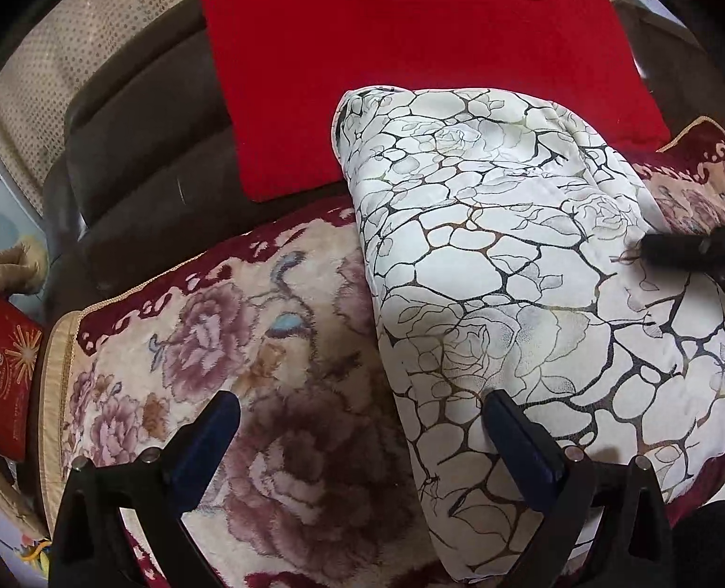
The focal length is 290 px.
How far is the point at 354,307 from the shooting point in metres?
0.229

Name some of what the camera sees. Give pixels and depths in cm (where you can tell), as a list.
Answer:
- folded white garment (502, 278)
- red cushion (407, 71): 29.2 cm
- floral blanket (247, 363): 22.0 cm
- red box (7, 377)

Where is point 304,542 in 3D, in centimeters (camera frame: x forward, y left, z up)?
(12.9, 3.6, -15.4)

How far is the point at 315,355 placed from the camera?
0.210 metres

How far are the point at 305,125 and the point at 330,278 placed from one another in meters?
0.205

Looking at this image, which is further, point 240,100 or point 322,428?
point 240,100

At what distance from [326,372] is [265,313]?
3.37 inches

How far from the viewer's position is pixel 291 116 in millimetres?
303

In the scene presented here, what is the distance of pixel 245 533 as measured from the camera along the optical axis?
0.131 metres

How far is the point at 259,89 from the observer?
290mm

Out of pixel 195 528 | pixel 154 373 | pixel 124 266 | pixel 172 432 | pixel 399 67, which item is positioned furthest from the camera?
pixel 124 266

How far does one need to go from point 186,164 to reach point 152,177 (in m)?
0.083

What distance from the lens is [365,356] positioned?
20.1 cm

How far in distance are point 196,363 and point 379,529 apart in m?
0.206

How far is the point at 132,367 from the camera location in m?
0.248

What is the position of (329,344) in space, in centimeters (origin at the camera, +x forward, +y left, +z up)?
(21.4, 2.4, -3.8)

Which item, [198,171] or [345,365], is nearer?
[345,365]

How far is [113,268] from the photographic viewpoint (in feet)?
1.216
